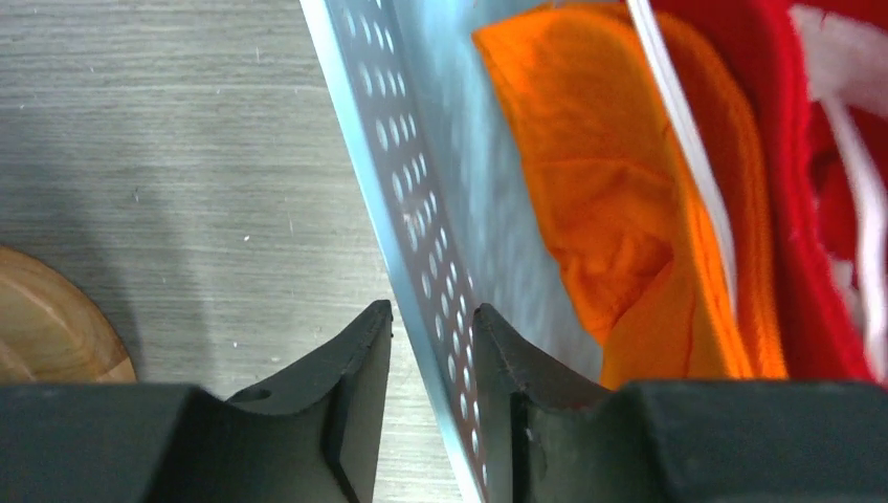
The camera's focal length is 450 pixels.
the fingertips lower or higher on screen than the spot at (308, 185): lower
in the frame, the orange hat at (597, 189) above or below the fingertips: above
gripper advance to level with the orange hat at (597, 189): 0.038 meters
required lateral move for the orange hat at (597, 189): right
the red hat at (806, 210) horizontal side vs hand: right
